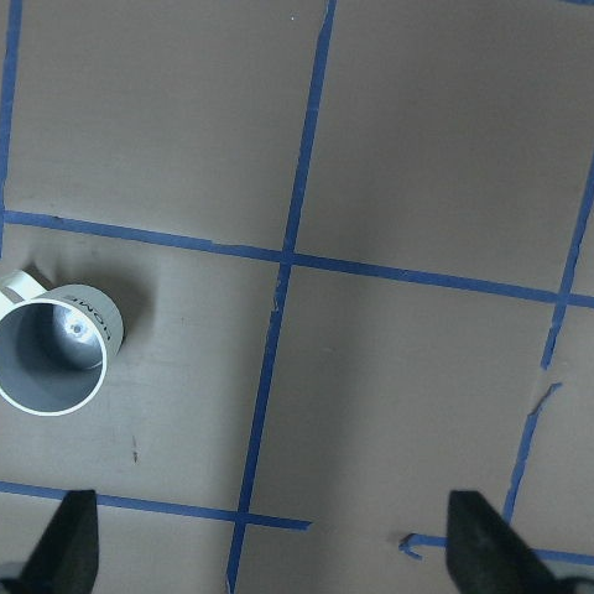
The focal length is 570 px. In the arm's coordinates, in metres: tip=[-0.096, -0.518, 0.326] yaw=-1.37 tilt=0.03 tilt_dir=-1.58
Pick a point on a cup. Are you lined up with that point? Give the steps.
Cup: at (53, 340)
Going straight down, the gripper lands at: (230, 320)
Error right in the image ≈ -0.151 m
Error up in the image ≈ -0.014 m
Image right, in the arm's axes = (cos(yaw), sin(yaw)) = (cos(-1.37), sin(-1.37)) = (0.199, -0.980)
Image up, in the arm's axes = (-sin(yaw), cos(yaw)) = (0.980, 0.199)
Move = error right × image right + error up × image up = -0.151 × (0.199, -0.980) + (-0.014) × (0.980, 0.199) = (-0.044, 0.145) m
Goal = tip + move = (-0.096, -0.518) + (-0.044, 0.145) = (-0.140, -0.373) m
Distance to move = √((-0.044)² + 0.145²) = 0.152 m
Lined up (within 0.02 m)? 0.152 ≥ 0.02, so no
